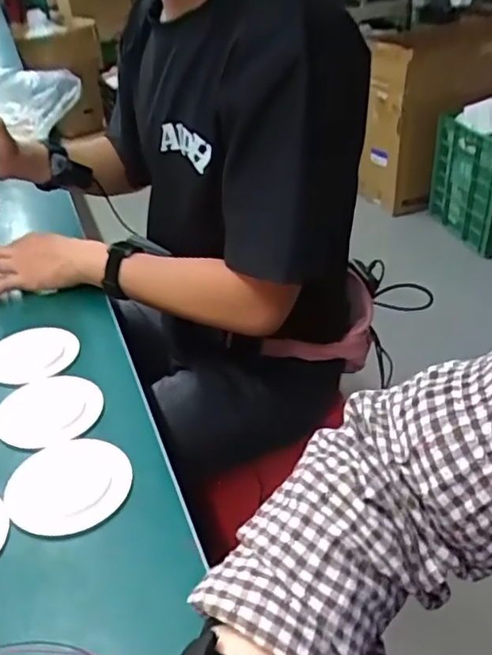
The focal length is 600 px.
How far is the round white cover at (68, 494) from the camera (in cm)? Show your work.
Endpoints: (4, 489), (131, 489)
True size ≈ 10.6 cm
Size in the image = 131 - 4 = 127 px
Depth = focal length × true size / size in the image = 600 × 10.6 / 127 = 50.1 cm
